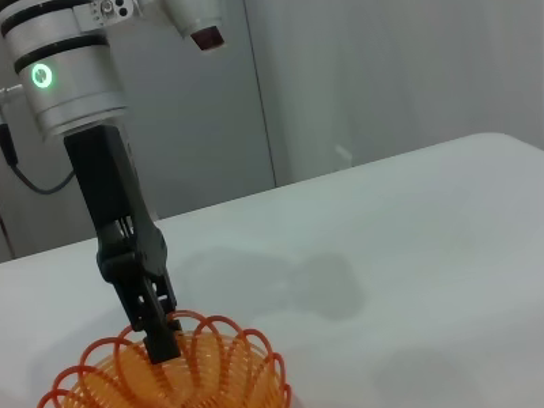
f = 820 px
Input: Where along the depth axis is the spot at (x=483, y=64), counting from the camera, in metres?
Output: Roughly 0.956 m
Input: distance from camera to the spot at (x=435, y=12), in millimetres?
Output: Roughly 1035 mm
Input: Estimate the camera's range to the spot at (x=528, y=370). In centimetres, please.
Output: Roughly 49.6 cm
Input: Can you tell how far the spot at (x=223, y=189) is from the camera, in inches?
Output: Roughly 80.8 in
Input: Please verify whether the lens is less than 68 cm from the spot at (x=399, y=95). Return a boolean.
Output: False
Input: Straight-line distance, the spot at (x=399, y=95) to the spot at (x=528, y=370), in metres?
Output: Roughly 0.759 m
